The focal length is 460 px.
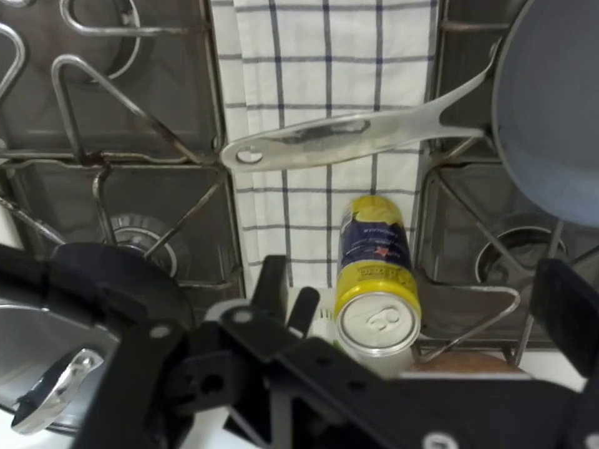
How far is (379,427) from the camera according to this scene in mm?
71

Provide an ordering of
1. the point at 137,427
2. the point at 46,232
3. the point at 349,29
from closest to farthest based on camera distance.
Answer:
the point at 137,427
the point at 349,29
the point at 46,232

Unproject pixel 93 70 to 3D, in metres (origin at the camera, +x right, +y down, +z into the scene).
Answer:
(-0.147, -0.111, 0.338)

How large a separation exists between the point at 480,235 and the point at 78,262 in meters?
0.35

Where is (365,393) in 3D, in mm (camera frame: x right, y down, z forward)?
(12, 30, 82)

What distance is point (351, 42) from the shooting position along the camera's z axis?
1.108 feet

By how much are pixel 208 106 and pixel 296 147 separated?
0.412ft

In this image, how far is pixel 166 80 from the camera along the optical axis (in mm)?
371

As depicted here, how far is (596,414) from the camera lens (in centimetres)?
7.3

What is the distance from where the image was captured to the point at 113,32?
35.4cm

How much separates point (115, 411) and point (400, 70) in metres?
0.32

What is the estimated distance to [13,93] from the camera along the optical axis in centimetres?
38.9

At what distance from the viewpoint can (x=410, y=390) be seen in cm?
8.6

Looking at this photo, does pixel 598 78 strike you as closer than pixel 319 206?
Yes

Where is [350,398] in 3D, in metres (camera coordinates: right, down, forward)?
(0.009, 0.031, 0.081)

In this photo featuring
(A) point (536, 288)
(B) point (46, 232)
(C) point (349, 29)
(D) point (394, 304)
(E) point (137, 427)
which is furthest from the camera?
(B) point (46, 232)

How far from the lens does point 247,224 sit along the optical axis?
1.393ft

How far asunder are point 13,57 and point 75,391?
10.35 inches

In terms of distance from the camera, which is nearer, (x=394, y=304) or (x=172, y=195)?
(x=394, y=304)

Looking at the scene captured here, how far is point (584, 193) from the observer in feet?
1.05

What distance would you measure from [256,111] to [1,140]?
22.8 centimetres

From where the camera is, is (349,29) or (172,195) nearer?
(349,29)

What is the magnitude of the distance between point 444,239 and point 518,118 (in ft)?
0.51
